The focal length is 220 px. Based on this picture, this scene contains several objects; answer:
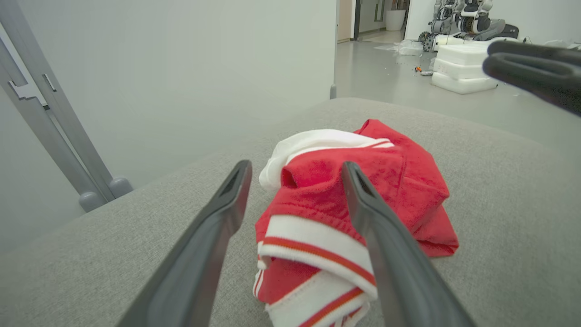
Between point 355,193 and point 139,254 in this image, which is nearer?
point 355,193

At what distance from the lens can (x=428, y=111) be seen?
1.586 feet

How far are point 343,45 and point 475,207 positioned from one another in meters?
3.93

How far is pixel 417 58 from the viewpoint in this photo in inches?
102.11

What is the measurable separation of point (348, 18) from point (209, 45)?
371.3 centimetres

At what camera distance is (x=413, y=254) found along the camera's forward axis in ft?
0.20

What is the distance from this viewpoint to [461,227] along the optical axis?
22.1 centimetres

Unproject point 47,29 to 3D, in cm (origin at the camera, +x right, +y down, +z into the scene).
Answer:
(-44.8, -23.5, 37.7)

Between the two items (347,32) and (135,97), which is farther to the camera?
(347,32)

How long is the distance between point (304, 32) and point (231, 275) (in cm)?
88.6

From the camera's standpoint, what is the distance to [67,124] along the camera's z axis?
0.45 m

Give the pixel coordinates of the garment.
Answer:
(344, 205)

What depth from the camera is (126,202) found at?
0.28 metres

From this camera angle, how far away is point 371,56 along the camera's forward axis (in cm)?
287.1

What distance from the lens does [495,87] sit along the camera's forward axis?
164.9 cm

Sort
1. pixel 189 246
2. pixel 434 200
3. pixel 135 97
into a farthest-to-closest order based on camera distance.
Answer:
pixel 135 97
pixel 434 200
pixel 189 246

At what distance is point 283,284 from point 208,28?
2.192ft

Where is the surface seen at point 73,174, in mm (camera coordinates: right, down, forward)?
(-486, 41, 477)
